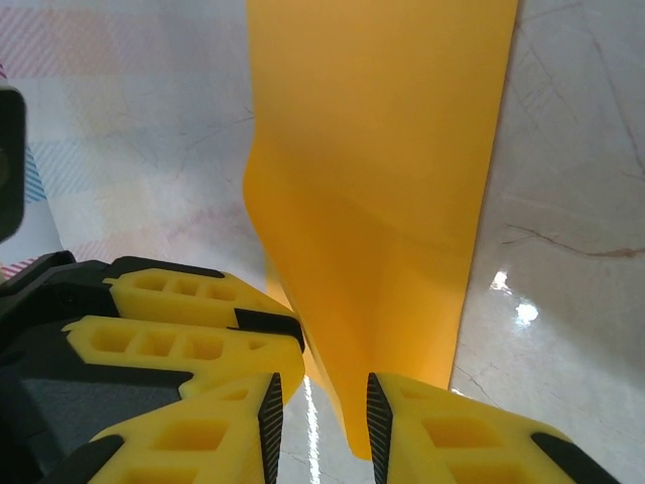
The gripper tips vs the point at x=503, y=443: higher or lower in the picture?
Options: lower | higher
higher
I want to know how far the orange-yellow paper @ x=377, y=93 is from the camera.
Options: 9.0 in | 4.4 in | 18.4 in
4.4 in
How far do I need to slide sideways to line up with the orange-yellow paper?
0.6 in to the right
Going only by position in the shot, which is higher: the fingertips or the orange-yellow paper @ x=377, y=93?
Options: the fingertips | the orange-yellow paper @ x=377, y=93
the orange-yellow paper @ x=377, y=93
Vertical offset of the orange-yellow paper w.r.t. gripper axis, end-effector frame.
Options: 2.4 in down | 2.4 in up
2.4 in up
